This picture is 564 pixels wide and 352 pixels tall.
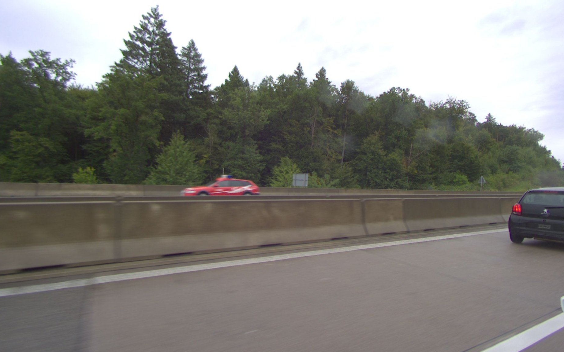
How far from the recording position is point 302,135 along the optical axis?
63.6 m

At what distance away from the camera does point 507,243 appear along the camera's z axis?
6.36m

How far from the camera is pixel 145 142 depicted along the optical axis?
1692 inches

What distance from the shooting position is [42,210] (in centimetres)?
483

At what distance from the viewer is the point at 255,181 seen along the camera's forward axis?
19478 millimetres

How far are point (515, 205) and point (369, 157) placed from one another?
6395 cm

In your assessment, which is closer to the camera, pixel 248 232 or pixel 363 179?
pixel 248 232

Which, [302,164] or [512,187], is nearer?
[512,187]

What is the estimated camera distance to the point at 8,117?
5230cm

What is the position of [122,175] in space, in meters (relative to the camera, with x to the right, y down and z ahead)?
(-24.99, -0.10, 47.41)

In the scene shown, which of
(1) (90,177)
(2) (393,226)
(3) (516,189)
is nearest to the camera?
(3) (516,189)

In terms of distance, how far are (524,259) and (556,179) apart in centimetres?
162

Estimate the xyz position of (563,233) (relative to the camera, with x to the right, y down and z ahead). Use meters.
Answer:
(5.42, 1.06, 5.76)

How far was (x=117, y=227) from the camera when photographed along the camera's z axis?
534 centimetres

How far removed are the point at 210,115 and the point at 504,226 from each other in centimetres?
5657

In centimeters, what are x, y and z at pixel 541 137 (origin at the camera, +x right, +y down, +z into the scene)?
(518, -74, 600)

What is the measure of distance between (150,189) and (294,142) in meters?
42.8

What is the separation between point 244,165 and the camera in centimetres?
4914

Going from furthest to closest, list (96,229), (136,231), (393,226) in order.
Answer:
(393,226) > (136,231) > (96,229)

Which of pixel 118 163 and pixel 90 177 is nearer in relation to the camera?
pixel 90 177

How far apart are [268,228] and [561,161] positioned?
595 cm

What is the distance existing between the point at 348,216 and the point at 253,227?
2860 millimetres

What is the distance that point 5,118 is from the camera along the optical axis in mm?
52677
